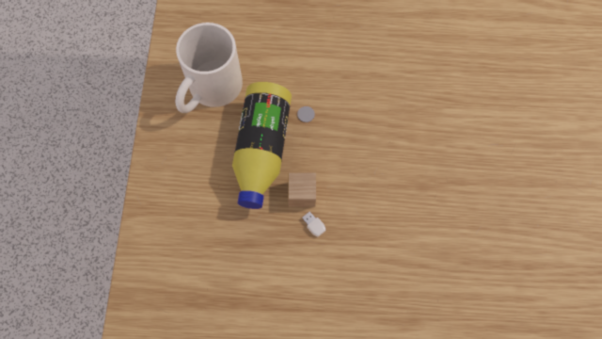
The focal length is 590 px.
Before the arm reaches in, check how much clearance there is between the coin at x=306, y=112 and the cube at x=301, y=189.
8.2 centimetres.

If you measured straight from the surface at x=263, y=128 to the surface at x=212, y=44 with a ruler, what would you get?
14.5 centimetres.

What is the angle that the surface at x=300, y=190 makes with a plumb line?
90 degrees.

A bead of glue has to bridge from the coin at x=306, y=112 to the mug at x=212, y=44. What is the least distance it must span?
8.2 centimetres.

